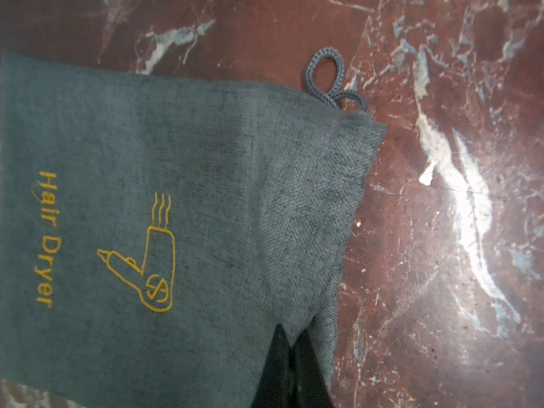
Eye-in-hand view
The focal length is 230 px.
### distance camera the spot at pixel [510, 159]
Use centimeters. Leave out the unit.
9.5

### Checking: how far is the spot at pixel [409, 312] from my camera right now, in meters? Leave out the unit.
0.113

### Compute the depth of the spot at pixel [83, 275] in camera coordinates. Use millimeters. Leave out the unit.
141

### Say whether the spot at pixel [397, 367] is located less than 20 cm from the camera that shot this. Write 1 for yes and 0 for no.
1

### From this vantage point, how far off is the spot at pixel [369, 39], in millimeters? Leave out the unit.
108

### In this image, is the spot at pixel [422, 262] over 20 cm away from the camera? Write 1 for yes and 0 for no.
0

